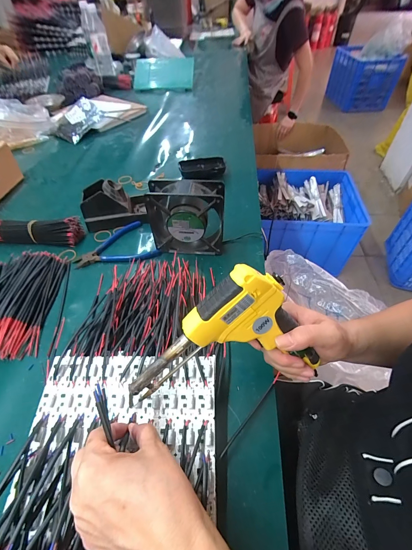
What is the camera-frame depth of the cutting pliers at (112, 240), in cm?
47.9
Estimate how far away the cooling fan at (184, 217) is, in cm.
42.7
